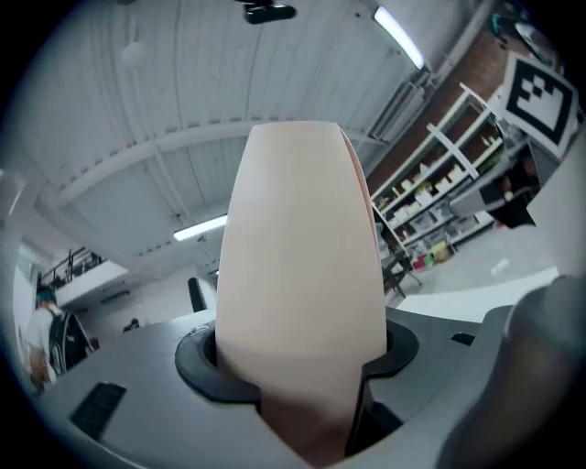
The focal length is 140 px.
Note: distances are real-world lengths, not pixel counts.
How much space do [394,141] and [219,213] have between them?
14.936 feet

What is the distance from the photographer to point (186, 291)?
3080 millimetres

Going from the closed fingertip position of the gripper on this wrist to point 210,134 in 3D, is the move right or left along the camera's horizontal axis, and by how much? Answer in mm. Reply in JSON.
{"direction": "left", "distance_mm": 959}

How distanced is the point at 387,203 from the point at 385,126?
1.755 m

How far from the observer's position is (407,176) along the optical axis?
2585 millimetres

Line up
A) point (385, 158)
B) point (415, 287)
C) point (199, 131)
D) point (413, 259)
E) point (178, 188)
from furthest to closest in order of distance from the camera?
point (385, 158), point (413, 259), point (415, 287), point (178, 188), point (199, 131)

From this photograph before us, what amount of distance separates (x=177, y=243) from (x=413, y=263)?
5059mm

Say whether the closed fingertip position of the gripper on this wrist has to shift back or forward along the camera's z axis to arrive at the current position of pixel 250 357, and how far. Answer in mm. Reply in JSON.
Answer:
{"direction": "back", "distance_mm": 58}

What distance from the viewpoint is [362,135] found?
2418mm

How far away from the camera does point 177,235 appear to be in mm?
1805

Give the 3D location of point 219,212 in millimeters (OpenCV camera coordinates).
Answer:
(-1573, -419, 2555)

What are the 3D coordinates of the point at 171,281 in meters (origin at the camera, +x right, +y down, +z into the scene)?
(-3.578, 1.392, 3.017)

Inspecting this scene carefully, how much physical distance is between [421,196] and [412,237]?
0.925 m

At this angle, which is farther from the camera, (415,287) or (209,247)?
(209,247)

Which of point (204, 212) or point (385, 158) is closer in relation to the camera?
point (204, 212)

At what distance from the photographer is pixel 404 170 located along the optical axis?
2.460 meters

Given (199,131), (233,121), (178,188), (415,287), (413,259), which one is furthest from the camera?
(413,259)

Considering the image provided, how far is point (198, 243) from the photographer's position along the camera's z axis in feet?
9.722

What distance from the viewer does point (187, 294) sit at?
3.059 m

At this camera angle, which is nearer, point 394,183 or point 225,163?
point 225,163

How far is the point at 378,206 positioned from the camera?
3.165 m

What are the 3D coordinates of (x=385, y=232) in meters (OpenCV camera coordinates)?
(2.418, -0.017, 3.423)

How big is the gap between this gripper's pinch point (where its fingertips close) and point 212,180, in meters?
2.403

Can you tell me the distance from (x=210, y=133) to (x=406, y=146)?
4027 mm

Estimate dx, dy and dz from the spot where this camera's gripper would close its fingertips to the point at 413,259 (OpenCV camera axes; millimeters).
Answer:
(2434, 514, 2288)

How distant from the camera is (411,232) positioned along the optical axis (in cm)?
261.2

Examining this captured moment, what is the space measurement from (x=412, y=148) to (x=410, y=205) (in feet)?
4.922
